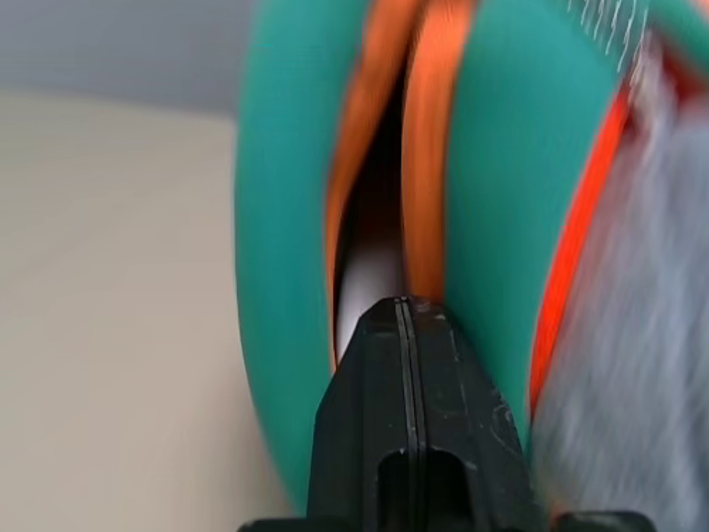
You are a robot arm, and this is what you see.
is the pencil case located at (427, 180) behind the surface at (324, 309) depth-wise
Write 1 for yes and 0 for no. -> 0
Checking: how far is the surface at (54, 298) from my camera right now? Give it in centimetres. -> 41.5 cm
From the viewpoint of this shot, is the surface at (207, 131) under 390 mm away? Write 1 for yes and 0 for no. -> 0
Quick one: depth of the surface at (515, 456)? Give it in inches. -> 2.9 in
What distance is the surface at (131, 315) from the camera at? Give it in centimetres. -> 39.8 cm
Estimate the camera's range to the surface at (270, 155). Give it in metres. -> 0.129 m
